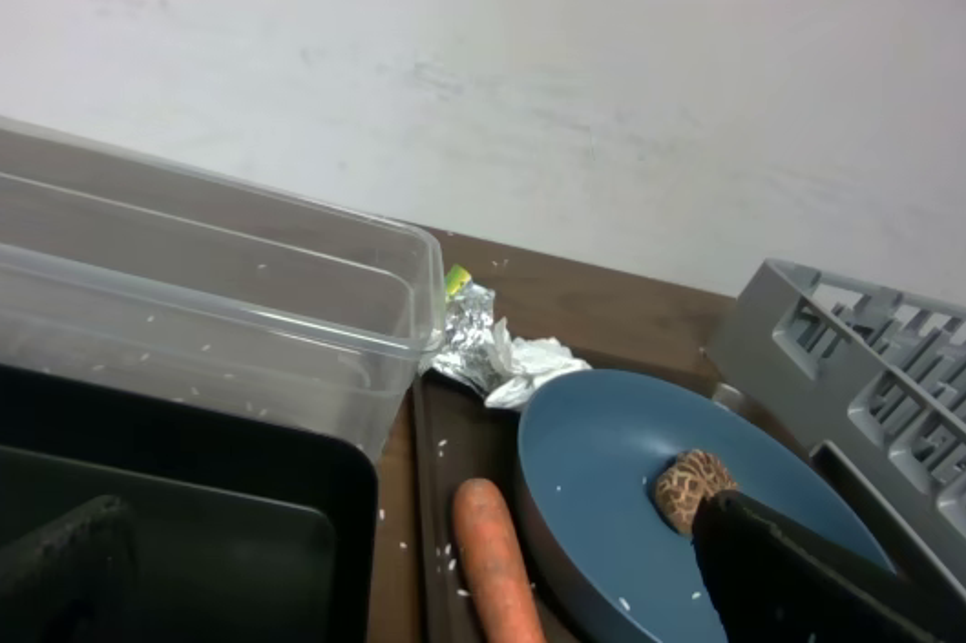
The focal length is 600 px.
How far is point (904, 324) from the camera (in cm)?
57.2
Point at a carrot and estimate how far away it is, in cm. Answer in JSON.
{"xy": [495, 561], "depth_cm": 26.5}
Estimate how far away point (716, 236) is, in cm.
66.2
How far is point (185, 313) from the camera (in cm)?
24.4
